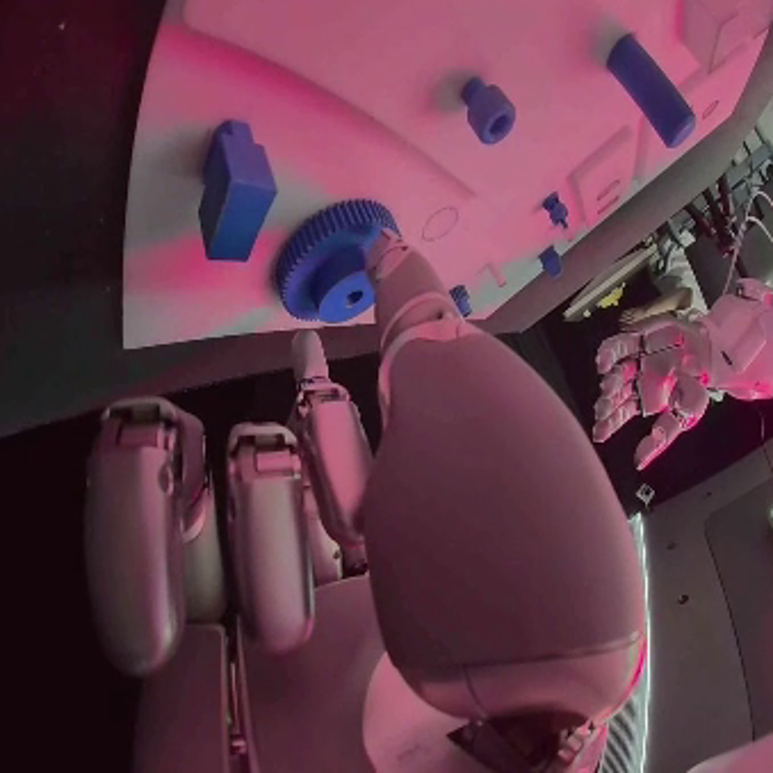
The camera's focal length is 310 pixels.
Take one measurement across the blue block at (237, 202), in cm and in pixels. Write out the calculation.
Physical size ≈ 3.1 cm
Edges: (233, 260), (243, 121)
Size in the image = √((243 - 233)² + (260 - 121)²) = 139 px
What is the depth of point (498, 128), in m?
0.08
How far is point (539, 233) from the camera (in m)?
0.24
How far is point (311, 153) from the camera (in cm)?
8.5
